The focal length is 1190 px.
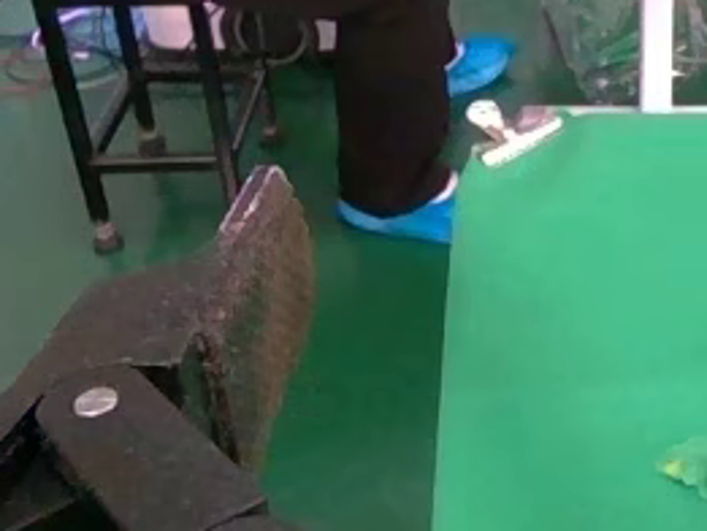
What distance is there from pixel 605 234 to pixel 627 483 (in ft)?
0.705

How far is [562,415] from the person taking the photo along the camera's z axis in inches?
26.94

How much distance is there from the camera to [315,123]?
7.045 ft

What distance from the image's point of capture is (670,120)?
89.6cm

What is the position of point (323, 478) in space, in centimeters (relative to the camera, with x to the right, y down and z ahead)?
(-2.8, 26.1, 155.0)

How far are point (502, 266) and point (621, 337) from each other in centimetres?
10.4

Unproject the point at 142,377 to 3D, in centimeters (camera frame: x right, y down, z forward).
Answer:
(-1.7, 0.9, 10.7)

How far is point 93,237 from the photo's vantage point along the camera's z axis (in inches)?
82.34

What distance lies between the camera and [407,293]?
5.775ft

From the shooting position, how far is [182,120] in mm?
2241

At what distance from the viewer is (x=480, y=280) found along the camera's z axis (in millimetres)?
786

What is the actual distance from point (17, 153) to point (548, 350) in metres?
1.761

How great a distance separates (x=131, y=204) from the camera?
2.143 m

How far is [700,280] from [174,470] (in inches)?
27.54

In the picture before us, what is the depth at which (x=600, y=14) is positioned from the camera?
2.174m

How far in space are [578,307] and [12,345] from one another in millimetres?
1332

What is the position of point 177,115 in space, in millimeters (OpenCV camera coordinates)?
(-309, -278, 2253)

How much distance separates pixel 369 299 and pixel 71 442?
1669mm
